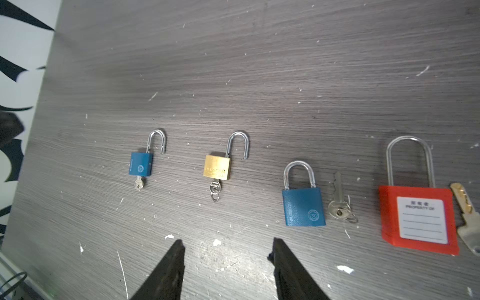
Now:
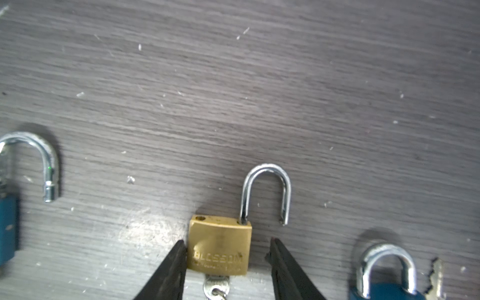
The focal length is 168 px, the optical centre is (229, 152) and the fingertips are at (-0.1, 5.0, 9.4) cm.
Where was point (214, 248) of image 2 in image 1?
[213, 166]
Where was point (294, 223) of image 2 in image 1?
[253, 157]
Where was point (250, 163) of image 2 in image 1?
[232, 131]
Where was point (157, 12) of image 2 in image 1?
[198, 82]
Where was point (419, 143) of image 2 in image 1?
[314, 110]
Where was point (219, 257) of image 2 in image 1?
[215, 170]
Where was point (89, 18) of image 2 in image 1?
[179, 89]
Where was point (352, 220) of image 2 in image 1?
[282, 153]
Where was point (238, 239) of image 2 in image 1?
[223, 163]
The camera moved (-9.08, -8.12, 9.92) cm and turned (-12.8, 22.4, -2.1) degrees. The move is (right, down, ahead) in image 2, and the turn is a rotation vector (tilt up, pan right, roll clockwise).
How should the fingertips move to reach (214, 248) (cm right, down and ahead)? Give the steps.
Match in image 1: (213, 166)
Lens distortion: small
Without the rotation = (213, 166) rotated by (12.8, -22.4, 2.1) degrees = (140, 125)
Parallax in y = 125 - 248 = -123 px
Pixels from centre = 125 - 152 = -27 px
Depth = (focal length * move down - pixels from centre * move ahead) / parallax = (168 * (-8.12) - (-27) * 9.92) / (-123) = (-1364.16 - (-267.84)) / (-123) = -1096.32 / (-123) = 8.9 cm
Right of the camera ≈ -0.8 cm
Down from the camera ≈ 4.7 cm
Offset = (right, down, depth) - fingertips = (-0.8, 4.7, 8.9) - (-0.1, 5.0, 9.4) = (-0.7, -0.3, -0.5) cm
Between the fingers? yes
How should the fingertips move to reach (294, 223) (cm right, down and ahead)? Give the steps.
Match in image 1: (253, 157)
Lens distortion: small
Without the rotation = (253, 157) rotated by (12.8, -22.4, 2.1) degrees = (186, 118)
Parallax in x = 186 - 294 = -108 px
Pixels from centre = 186 - 229 = -43 px
Depth = (focal length * move right - pixels from centre * move ahead) / parallax = (168 * (-9.08) - (-43) * 9.92) / (-108) = (-1525.44 - (-426.56)) / (-108) = -1098.88 / (-108) = 10.2 cm
Right of the camera ≈ 4.0 cm
Down from the camera ≈ 4.1 cm
Offset = (right, down, depth) - fingertips = (4.0, 4.1, 10.2) - (-0.1, 5.0, 9.4) = (4.1, -0.9, 0.8) cm
Between the fingers? maybe
